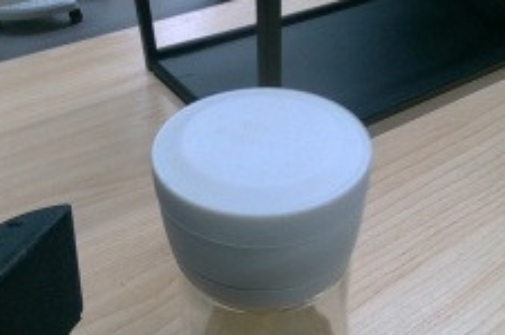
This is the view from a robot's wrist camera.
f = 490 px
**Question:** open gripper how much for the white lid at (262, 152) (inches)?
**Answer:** Approx. 2.0 in

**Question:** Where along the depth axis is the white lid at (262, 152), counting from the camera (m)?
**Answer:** Approx. 0.125 m

